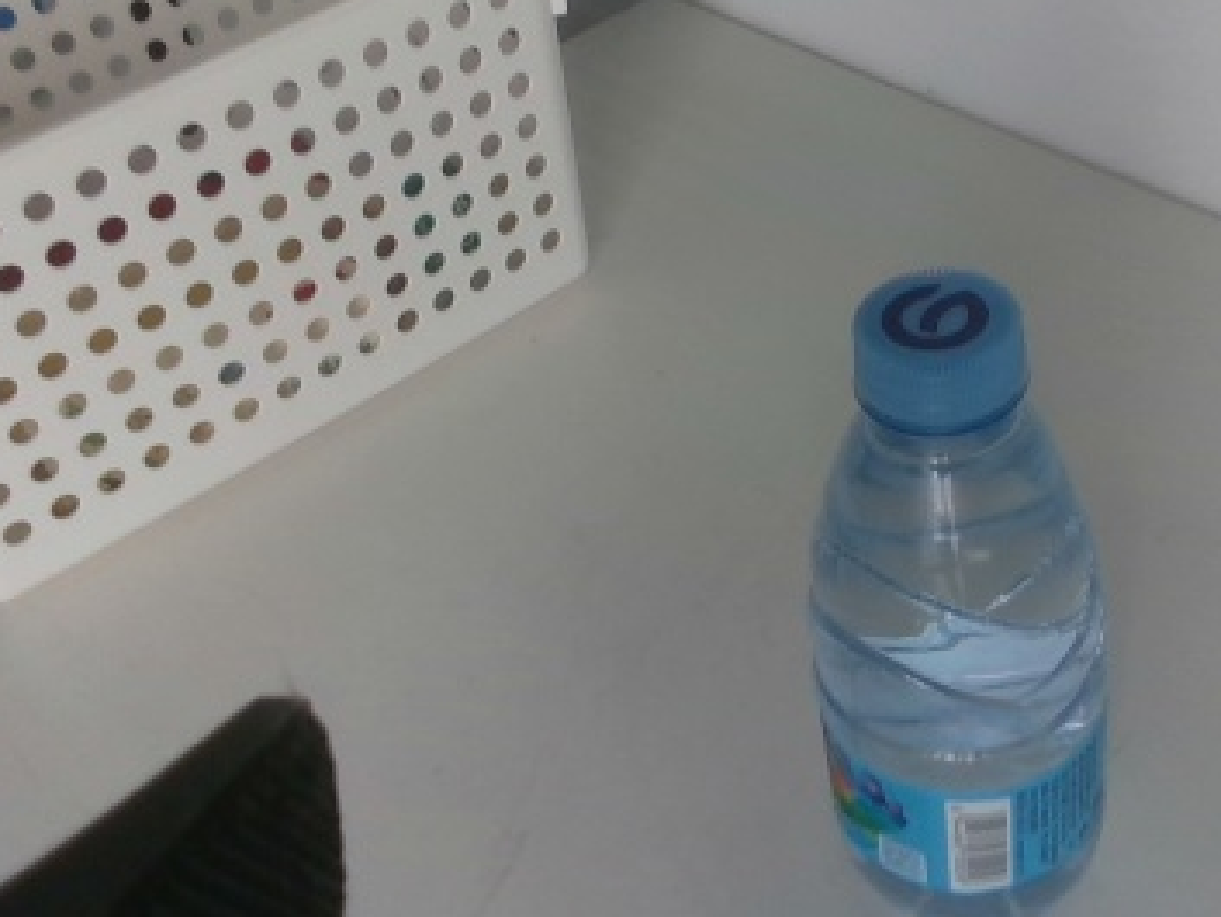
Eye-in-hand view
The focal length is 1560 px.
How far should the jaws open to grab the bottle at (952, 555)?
2.2 inches
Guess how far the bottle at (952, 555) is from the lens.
11.0 inches
